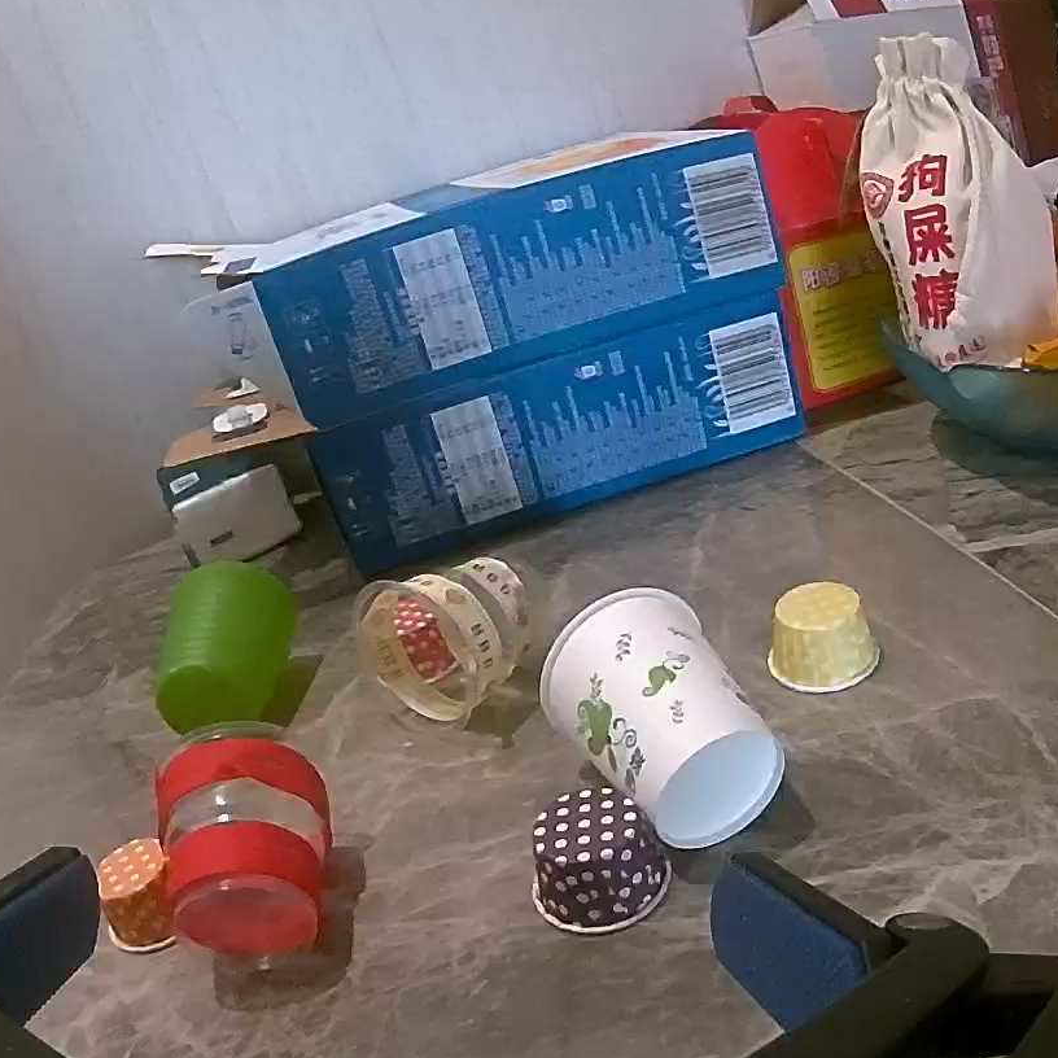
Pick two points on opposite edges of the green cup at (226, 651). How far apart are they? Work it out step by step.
Physical size ≈ 6.7 cm
Opposite edges: (163, 636), (286, 665)
Apparent size = √((286 - 163)² + (665 - 636)²) = 126 px
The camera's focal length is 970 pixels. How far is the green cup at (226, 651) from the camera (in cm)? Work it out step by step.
Depth = focal length · physical size / apparent size = 970 · 6.7 / 126 = 51.6 cm
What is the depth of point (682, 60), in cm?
72.0
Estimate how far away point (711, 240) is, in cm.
53.5
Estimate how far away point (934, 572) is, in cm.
41.8
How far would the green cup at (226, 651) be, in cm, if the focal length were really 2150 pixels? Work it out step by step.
Depth = focal length · physical size / apparent size = 2150 · 6.7 / 126 = 114.3 cm
